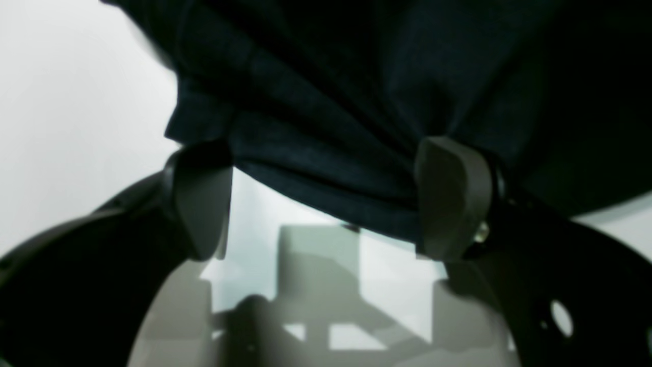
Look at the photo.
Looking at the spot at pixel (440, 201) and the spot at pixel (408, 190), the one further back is the spot at pixel (408, 190).
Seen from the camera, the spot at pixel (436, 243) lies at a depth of 8.0cm.
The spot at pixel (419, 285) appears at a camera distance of 11.9cm.
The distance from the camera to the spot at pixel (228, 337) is 12.4cm.
